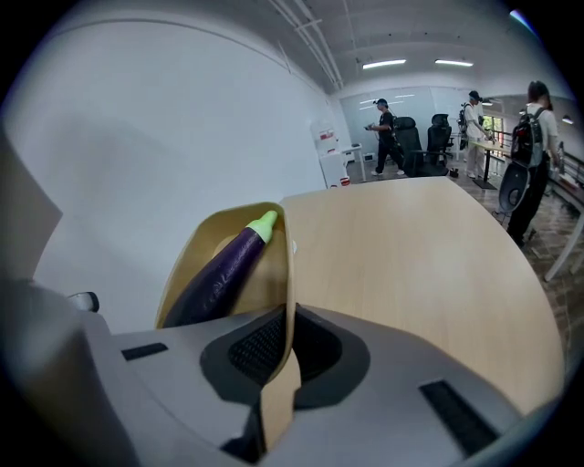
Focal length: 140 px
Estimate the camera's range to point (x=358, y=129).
I'd estimate 3537 mm.
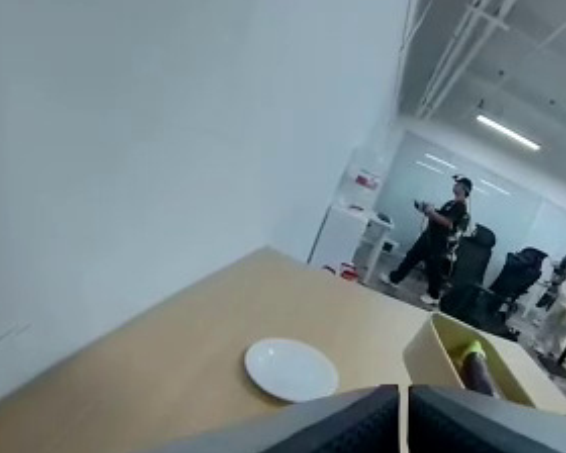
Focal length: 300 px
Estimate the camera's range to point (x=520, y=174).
I'd estimate 3701 mm.
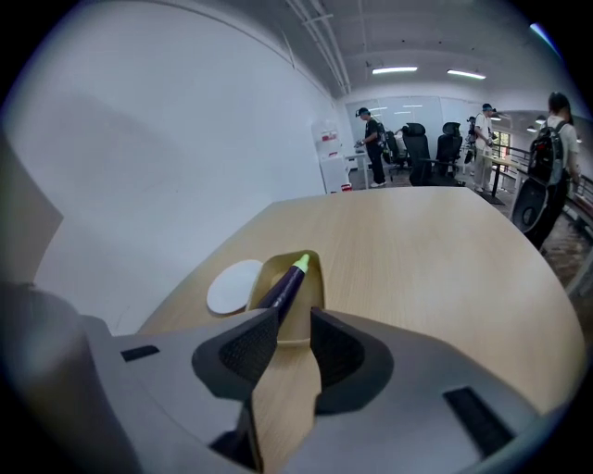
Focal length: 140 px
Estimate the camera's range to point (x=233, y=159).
I'd estimate 568 mm.
